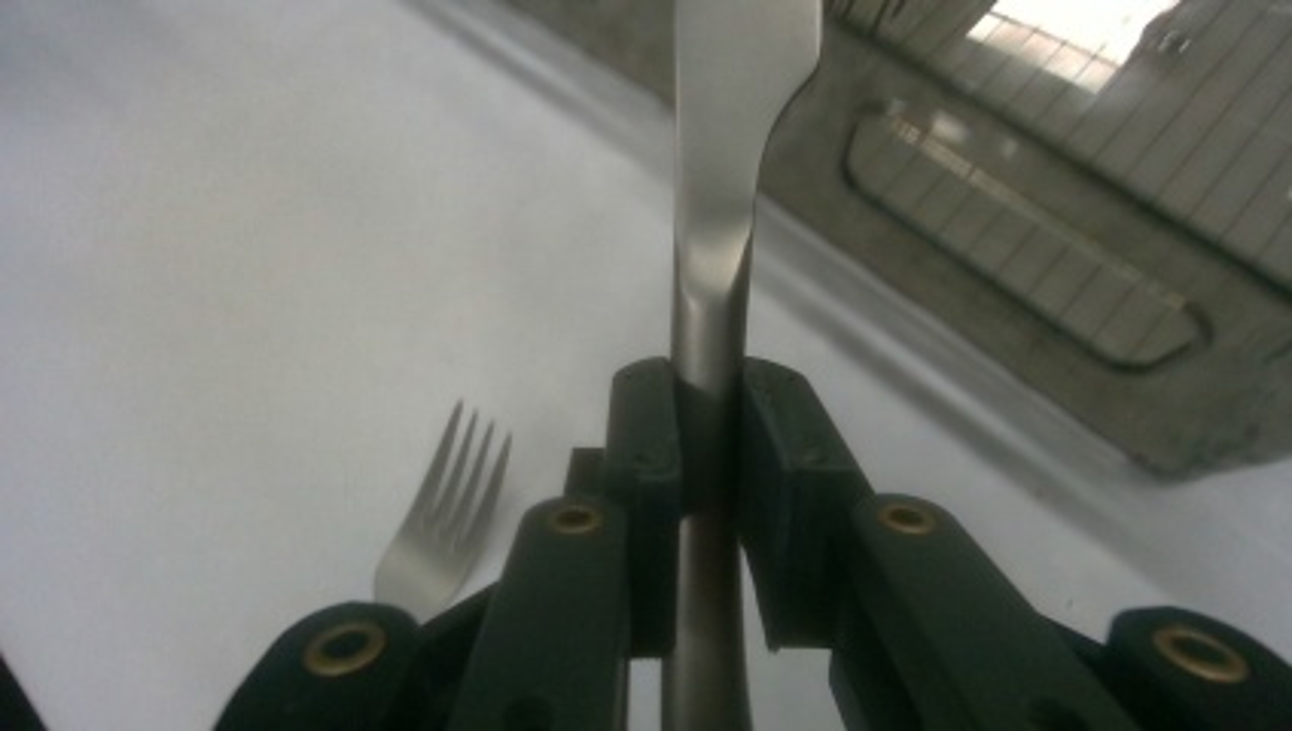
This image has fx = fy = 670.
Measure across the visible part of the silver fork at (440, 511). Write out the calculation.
Physical size: about 2.4 cm
Endpoints: (414, 499), (485, 534)
Size in the image = sqrt((485 - 414)^2 + (534 - 499)^2) = 79 px
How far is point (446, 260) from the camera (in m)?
0.215
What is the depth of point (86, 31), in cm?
26.8
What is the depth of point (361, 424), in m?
0.199
